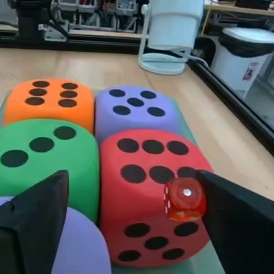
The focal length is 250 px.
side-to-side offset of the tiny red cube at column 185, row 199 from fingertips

19 millimetres to the right

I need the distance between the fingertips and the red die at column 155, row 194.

~42 millimetres

